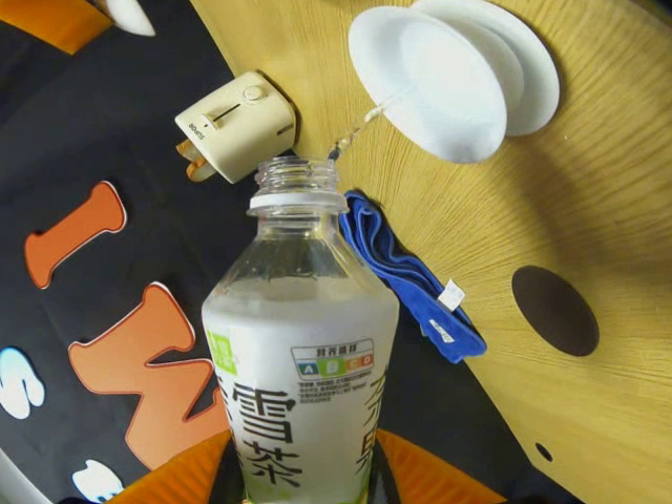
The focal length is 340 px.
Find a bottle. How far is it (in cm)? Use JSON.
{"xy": [299, 313], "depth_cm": 7.8}
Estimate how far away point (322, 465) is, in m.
0.090
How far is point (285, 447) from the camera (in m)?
0.088
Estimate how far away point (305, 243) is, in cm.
9.2
